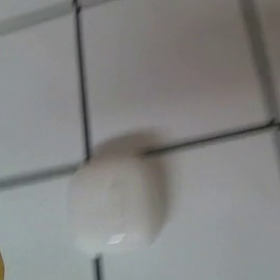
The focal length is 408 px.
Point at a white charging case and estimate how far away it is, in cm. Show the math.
Location: (116, 205)
Edge pixels: (111, 155), (121, 253)
Size in pixels = sqrt((121 - 111)^2 + (253 - 155)^2) = 99 px
Actual size: about 4.7 cm
Distance from the camera = focal length * actual size / size in pixels = 408 * 4.7 / 99 = 19.4 cm
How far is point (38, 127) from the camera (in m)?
0.231
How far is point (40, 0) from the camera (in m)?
0.257
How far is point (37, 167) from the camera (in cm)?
22.4
